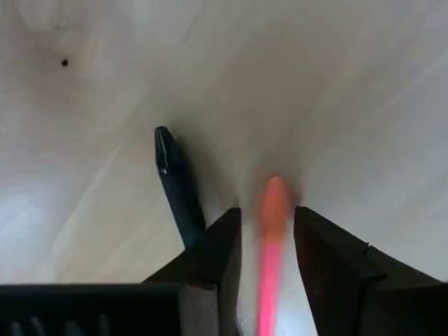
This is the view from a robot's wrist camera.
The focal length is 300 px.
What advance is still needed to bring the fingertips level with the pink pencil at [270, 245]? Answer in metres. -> 0.008 m
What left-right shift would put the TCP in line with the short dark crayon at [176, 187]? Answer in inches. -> 1.2 in left
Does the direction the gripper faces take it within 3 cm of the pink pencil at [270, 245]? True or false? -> True
